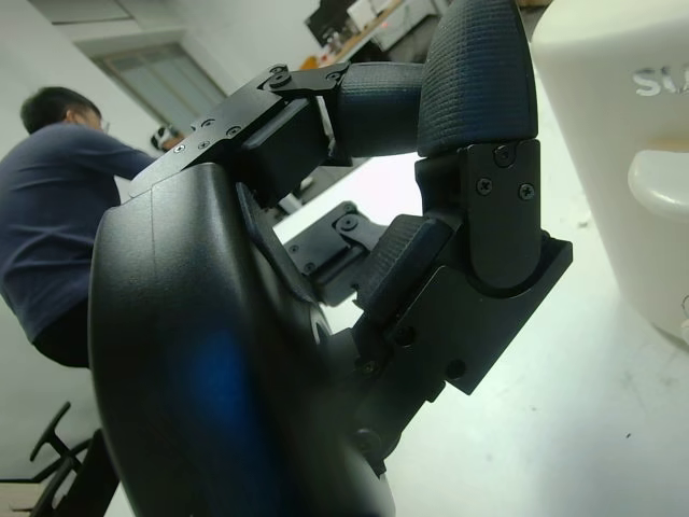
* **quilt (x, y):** no quilt in view
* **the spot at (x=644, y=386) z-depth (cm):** 16.0
